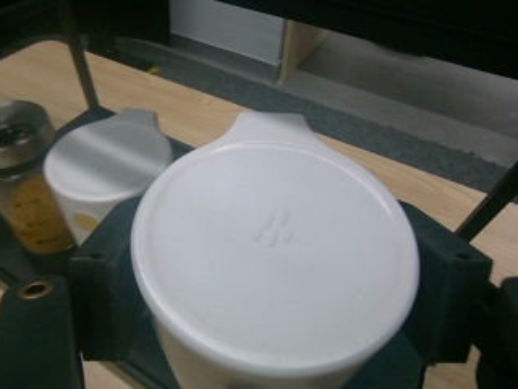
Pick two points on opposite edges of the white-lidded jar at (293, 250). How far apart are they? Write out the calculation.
True size ≈ 6.0 cm
Opposite edges: (131, 250), (416, 250)
Size in pixels = 416 − 131 = 285 px
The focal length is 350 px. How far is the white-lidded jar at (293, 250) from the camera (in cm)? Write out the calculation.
Depth = focal length × true size ÷ size in pixels = 350 × 6.0 ÷ 285 = 7.4 cm
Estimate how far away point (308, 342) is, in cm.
6.1
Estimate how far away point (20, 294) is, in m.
0.064
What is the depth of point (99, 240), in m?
0.075
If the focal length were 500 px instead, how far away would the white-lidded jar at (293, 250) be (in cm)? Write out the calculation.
Depth = focal length × true size ÷ size in pixels = 500 × 6.0 ÷ 285 = 10.5 cm
